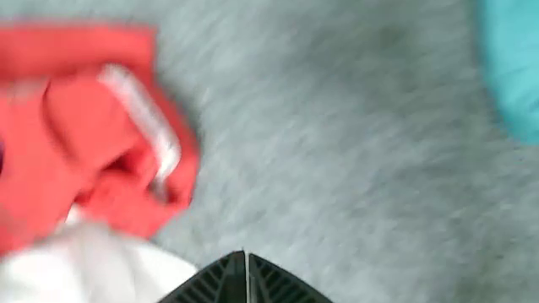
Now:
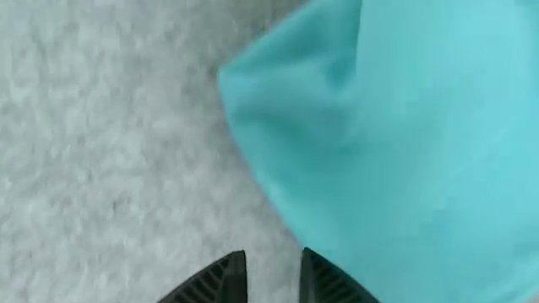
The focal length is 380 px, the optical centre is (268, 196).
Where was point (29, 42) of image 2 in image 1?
out of view
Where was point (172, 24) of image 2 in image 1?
out of view
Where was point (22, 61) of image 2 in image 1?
out of view
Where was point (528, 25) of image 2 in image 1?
out of view
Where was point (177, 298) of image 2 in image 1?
on the gripper
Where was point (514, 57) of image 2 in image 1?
out of view
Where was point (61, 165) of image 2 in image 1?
out of view
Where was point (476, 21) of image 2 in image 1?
out of view
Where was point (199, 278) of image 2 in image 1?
on the gripper
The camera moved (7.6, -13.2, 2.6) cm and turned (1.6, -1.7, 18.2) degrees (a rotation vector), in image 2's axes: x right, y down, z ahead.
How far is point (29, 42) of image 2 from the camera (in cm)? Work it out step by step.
In image 1: out of view, so can't triangulate
Depth ≈ 17.8 cm
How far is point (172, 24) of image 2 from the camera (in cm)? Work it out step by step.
In image 1: out of view, so can't triangulate
Depth ≈ 17.3 cm
